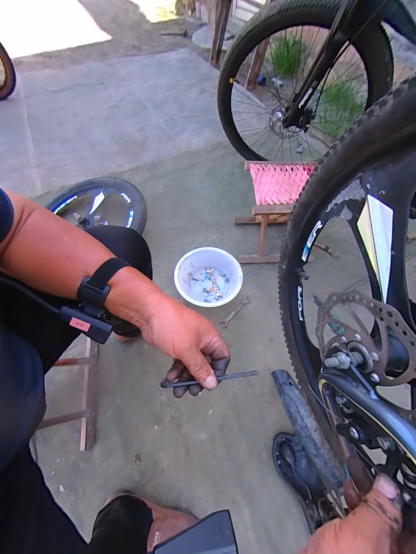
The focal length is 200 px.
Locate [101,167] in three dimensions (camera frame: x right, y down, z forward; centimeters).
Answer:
(-63.1, -65.3, 119.3)

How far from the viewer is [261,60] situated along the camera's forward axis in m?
1.233

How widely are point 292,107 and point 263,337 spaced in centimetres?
84.7

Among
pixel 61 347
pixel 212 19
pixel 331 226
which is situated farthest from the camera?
pixel 212 19

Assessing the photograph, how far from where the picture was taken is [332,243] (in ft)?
2.921

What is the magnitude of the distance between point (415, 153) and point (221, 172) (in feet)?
3.360

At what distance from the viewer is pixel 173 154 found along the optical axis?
1246 mm

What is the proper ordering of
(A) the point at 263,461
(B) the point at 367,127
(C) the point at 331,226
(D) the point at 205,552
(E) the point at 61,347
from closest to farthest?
1. (D) the point at 205,552
2. (B) the point at 367,127
3. (E) the point at 61,347
4. (A) the point at 263,461
5. (C) the point at 331,226

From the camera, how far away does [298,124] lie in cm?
75.4

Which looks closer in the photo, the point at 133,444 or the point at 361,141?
the point at 361,141

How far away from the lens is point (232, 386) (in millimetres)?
652

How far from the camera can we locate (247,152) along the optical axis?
1037 millimetres

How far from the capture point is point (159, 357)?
0.691 meters

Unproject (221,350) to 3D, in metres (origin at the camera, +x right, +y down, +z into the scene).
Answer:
(0.018, 0.097, 0.264)

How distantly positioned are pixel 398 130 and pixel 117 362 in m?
0.822

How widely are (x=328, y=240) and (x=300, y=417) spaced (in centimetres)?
71.4

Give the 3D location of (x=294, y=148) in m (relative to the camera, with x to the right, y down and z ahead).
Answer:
(0.485, -0.724, 1.132)

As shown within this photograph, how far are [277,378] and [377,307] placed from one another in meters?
0.500

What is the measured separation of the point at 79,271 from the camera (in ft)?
0.831

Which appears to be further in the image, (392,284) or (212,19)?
(212,19)

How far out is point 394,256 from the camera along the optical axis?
0.223 meters

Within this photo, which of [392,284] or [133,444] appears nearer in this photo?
[392,284]

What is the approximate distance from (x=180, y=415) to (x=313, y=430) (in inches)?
14.27
